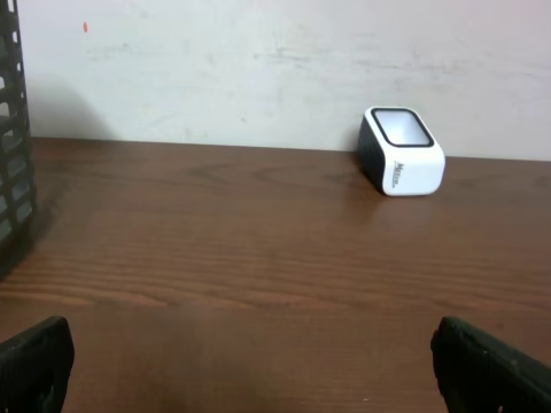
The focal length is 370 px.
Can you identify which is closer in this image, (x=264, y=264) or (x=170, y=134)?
(x=264, y=264)

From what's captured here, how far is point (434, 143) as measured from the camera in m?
0.518

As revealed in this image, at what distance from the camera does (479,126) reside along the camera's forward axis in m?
0.641

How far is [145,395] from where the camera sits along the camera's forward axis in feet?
0.809

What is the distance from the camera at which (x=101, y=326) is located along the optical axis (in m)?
0.290

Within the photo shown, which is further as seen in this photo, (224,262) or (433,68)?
(433,68)

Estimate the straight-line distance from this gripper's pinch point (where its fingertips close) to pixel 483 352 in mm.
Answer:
53

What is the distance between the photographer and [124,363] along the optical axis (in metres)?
0.265

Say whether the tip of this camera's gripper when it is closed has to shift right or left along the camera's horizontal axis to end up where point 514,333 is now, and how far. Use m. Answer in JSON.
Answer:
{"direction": "right", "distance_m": 0.213}

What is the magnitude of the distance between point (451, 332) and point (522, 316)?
32.9cm

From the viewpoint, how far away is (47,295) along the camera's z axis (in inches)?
12.18

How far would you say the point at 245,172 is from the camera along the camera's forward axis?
21.38 inches

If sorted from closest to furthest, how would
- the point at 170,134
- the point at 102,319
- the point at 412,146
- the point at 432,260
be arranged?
the point at 102,319 → the point at 432,260 → the point at 412,146 → the point at 170,134

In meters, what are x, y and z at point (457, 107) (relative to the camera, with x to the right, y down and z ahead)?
(0.292, -0.160, 0.620)

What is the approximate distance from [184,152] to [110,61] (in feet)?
0.555

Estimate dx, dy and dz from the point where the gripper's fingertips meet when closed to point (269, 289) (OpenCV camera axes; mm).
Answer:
(1, 43, 252)

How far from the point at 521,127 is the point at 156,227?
0.616m

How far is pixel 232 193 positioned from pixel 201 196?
41 mm

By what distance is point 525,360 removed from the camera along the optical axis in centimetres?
7.3

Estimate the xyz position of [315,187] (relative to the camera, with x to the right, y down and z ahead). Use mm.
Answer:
(53, -26, 521)

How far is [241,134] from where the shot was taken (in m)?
0.610

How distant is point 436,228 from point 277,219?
193mm

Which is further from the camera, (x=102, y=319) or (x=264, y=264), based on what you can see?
(x=264, y=264)

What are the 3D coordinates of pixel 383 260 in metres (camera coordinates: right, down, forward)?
(0.113, 0.057, 0.400)

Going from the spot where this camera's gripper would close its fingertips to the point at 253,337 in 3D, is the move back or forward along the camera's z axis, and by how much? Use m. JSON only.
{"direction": "forward", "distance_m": 0.203}

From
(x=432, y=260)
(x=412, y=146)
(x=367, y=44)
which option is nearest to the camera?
(x=432, y=260)

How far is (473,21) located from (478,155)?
223 mm
